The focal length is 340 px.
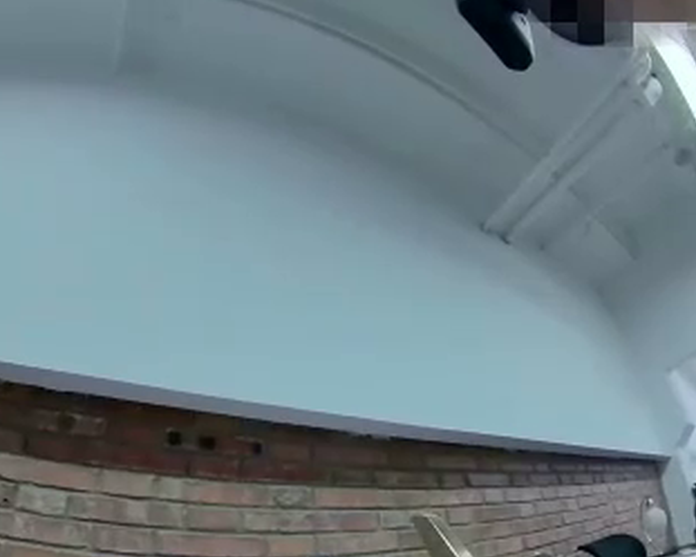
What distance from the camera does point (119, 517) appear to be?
48.5 cm

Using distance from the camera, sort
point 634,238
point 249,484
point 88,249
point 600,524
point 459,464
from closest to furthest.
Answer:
point 249,484 < point 88,249 < point 459,464 < point 600,524 < point 634,238

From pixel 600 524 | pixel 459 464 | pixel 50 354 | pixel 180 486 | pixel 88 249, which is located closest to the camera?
pixel 50 354

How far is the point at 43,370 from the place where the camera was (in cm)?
51.9

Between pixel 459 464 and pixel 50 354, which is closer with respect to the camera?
pixel 50 354

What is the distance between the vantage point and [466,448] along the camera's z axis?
41.21 inches

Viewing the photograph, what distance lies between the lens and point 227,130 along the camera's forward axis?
148.2 centimetres

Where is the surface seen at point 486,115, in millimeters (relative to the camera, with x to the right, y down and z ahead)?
(827, -1037, 2046)

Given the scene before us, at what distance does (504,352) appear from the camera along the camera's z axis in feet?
4.355

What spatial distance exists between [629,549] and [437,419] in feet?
3.006

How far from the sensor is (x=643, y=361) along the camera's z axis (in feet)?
8.426

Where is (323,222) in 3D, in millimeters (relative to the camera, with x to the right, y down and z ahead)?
(-90, -209, 1298)

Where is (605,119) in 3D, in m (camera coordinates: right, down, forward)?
(1.465, -1.031, 1.761)

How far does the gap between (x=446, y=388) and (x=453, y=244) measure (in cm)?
94.4

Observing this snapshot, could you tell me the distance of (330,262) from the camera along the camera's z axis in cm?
114.8

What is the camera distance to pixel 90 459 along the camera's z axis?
541mm

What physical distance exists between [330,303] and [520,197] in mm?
1706

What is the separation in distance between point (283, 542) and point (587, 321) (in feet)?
8.631

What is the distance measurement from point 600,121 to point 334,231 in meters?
1.777

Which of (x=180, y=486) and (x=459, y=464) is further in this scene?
(x=459, y=464)

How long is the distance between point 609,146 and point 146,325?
250.2cm

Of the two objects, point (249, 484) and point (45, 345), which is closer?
point (45, 345)

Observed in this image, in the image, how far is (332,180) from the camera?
157.8 centimetres
